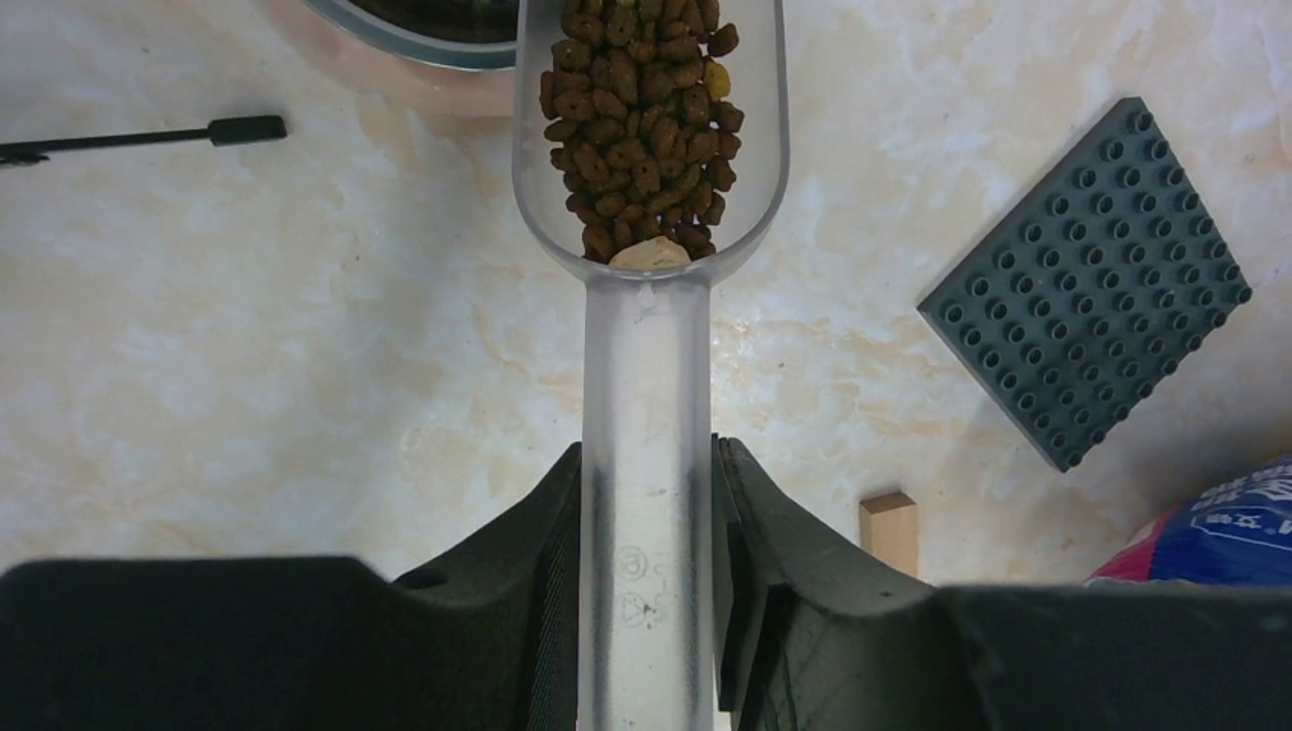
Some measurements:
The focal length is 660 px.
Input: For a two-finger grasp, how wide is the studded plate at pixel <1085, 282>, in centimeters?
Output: 13 cm
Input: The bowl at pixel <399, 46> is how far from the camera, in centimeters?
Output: 18 cm
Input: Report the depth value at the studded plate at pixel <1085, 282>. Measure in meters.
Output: 0.30 m
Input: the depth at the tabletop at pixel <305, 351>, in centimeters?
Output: 25 cm
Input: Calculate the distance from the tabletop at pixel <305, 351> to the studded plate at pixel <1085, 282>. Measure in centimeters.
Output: 34 cm
